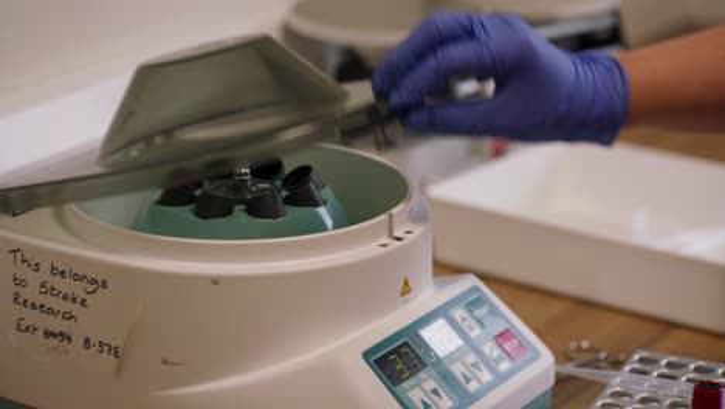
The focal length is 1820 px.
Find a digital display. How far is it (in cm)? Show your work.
Position in the image: (400, 363)
Endpoints: (378, 369), (422, 358)
Apparent size = √((422 - 378)² + (369 - 358)²) = 45 px
True size ≈ 2.8 cm
Distance from the camera = focal length × true size / apparent size = 1820 × 2.8 / 45 = 113.2 cm
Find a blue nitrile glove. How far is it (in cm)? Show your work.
Position in the image: (518, 78)
Endpoints: (381, 62), (626, 103)
Apparent size = √((626 - 381)² + (103 - 62)²) = 248 px
True size ≈ 16.9 cm
Distance from the camera = focal length × true size / apparent size = 1820 × 16.9 / 248 = 124.0 cm
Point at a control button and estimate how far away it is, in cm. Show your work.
Position in the image: (442, 338)
Endpoints: (428, 326), (456, 349)
Apparent size = √((456 - 428)² + (349 - 326)²) = 36 px
True size ≈ 2.3 cm
Distance from the camera = focal length × true size / apparent size = 1820 × 2.3 / 36 = 116.3 cm
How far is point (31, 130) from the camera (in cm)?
123.6
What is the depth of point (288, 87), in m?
1.093
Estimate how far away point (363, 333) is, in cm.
114.2
